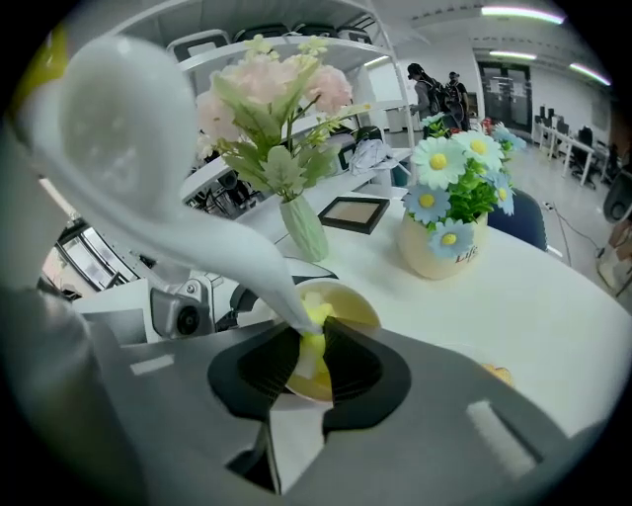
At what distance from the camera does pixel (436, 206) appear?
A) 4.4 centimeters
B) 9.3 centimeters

B

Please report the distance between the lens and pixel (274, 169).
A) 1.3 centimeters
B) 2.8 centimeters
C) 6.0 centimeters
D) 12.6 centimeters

D

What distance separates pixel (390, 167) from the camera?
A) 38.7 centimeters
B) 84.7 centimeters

B

